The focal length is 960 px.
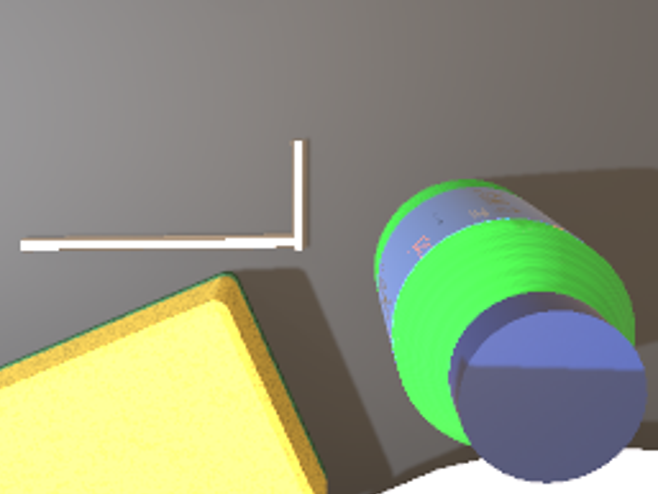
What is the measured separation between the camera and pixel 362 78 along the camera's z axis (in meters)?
0.25

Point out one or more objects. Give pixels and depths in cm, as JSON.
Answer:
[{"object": "hex key", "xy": [200, 241], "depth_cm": 25.5}, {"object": "sponge", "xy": [106, 469], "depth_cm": 23.2}, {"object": "bottle", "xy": [510, 331], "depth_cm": 15.7}]

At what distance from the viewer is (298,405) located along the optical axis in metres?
0.27

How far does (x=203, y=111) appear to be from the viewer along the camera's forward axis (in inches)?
9.90

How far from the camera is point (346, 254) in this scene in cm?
25.9

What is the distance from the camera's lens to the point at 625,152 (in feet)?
0.84
